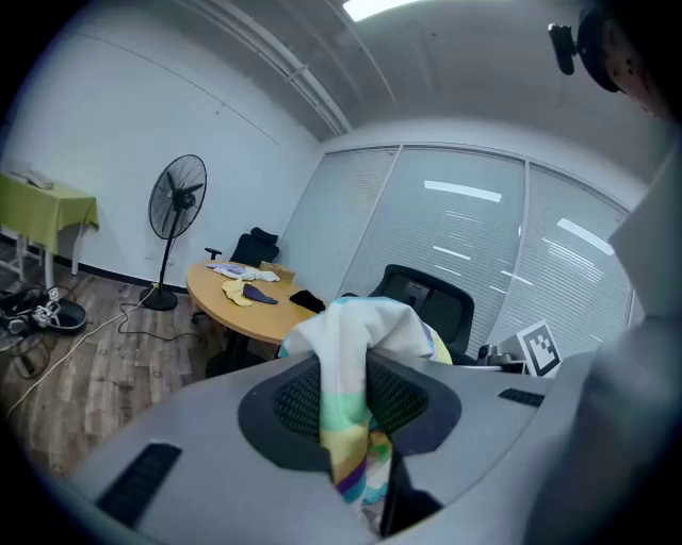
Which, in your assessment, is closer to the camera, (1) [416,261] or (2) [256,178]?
(1) [416,261]

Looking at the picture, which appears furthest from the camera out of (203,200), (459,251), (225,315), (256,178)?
(256,178)

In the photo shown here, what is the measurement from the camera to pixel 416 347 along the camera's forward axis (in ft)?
0.34

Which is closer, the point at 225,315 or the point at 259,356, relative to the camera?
the point at 225,315

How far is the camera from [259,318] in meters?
0.59

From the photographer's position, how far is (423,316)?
15.28 inches

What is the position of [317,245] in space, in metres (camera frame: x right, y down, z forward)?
(-0.244, -0.252, 1.549)

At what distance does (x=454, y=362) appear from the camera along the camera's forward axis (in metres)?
0.30

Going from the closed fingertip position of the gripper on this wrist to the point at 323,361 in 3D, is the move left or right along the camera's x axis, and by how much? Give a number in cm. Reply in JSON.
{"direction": "left", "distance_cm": 1.9}

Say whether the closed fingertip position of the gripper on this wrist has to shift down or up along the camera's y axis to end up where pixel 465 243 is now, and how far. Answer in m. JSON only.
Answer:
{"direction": "up", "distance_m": 0.231}

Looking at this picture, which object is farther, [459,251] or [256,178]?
[256,178]

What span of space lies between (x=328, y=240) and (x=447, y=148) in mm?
1347

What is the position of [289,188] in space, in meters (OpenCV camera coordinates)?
(-0.680, -1.065, 1.894)

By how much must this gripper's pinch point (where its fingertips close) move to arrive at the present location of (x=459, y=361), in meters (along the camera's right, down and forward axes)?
(0.266, 0.158, 0.186)

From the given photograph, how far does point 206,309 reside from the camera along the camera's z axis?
472mm

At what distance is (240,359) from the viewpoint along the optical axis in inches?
29.20

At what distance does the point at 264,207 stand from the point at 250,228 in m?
0.31

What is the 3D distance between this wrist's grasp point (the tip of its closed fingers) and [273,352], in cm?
162.4

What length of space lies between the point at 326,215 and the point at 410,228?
85.0 centimetres

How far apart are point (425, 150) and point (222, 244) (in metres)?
2.28

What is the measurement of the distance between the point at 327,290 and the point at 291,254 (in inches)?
26.15

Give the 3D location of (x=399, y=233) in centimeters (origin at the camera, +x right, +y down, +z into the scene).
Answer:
(41.8, -27.5, 112.7)

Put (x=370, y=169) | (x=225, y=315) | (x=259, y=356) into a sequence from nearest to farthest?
(x=225, y=315), (x=259, y=356), (x=370, y=169)

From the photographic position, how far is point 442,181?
3.329ft

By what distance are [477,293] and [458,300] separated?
0.66 metres

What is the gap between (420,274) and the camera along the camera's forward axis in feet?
1.30

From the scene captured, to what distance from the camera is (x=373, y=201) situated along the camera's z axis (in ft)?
4.29
